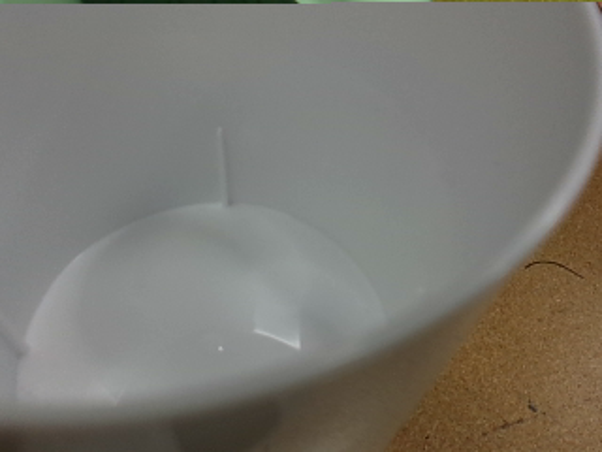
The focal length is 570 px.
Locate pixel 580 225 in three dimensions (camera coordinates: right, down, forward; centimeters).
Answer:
(20.7, 0.0, 44.4)

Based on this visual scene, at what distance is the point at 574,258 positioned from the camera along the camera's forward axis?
0.42 meters

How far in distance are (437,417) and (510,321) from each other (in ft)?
0.29

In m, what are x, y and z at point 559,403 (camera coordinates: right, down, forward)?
(0.148, 0.106, 0.346)

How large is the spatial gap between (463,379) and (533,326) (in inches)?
2.56

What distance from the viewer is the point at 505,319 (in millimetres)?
385

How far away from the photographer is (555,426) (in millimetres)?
336

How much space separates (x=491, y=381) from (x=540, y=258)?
112 millimetres

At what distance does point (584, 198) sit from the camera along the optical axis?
46.5 cm

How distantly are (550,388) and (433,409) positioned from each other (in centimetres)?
7.4

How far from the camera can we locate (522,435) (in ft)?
1.09

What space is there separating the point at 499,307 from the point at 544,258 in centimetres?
6.0

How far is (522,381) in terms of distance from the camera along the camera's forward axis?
13.98 inches

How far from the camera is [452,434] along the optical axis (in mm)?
333

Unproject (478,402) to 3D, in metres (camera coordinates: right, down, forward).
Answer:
(0.100, 0.105, 0.346)

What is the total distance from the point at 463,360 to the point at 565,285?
0.10m

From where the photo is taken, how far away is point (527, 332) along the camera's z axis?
1.244 feet

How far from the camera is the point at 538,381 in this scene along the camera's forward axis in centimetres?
35.5
